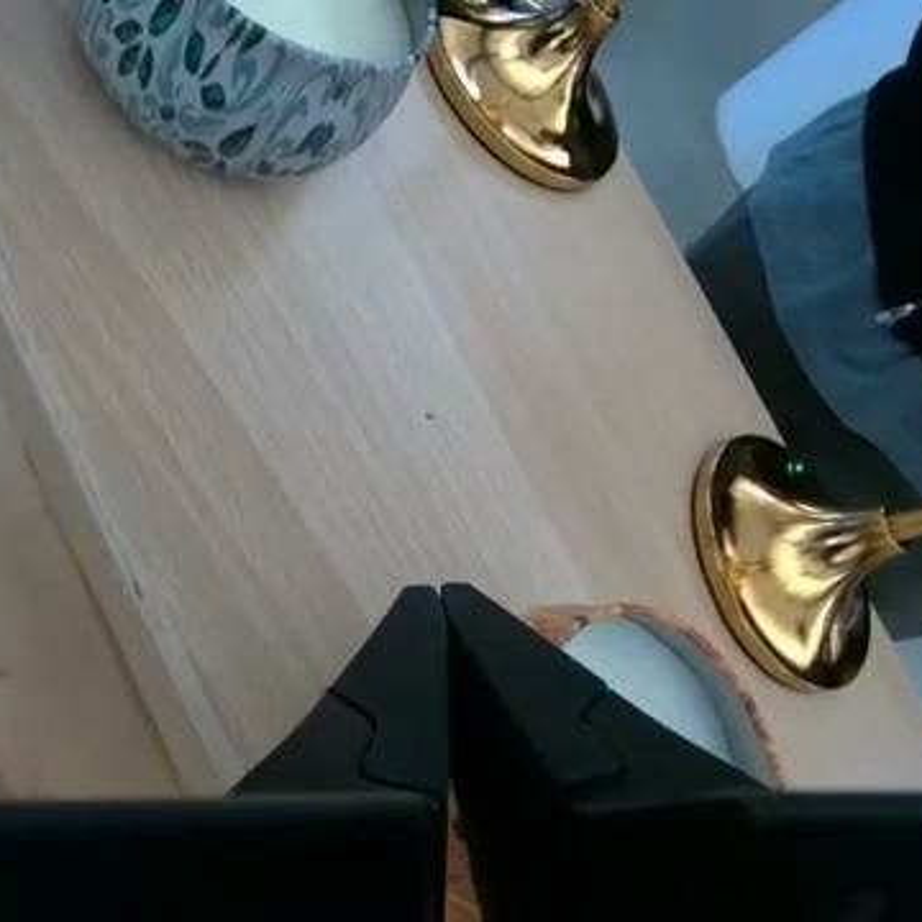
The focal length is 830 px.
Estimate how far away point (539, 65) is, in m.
0.209
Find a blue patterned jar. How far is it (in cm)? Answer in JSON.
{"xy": [262, 106], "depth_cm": 13.3}
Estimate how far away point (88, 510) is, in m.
0.122
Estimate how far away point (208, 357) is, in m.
0.141
